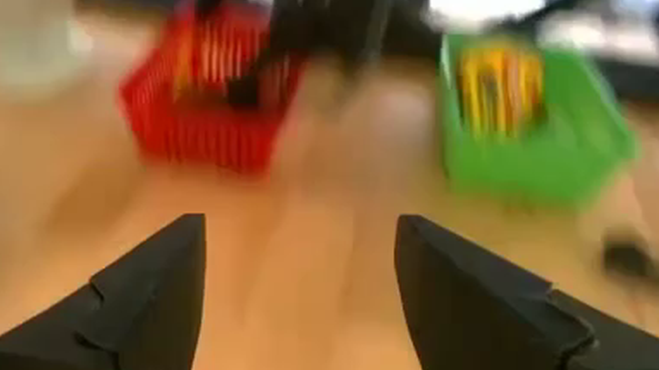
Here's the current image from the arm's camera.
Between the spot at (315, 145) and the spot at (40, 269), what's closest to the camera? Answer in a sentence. Comparing the spot at (315, 145) and the spot at (40, 269), the smaller distance from the camera belongs to the spot at (40, 269).
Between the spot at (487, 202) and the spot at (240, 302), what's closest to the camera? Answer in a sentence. Comparing the spot at (487, 202) and the spot at (240, 302), the smaller distance from the camera belongs to the spot at (240, 302).
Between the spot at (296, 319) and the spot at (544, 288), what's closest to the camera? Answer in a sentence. Comparing the spot at (296, 319) and the spot at (544, 288), the smaller distance from the camera belongs to the spot at (544, 288).
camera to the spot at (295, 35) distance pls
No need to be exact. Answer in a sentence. The distance between the lens and the spot at (295, 35) is 0.29 m.
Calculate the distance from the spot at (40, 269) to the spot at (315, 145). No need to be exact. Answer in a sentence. distance from the spot at (40, 269) to the spot at (315, 145) is roughly 0.21 m
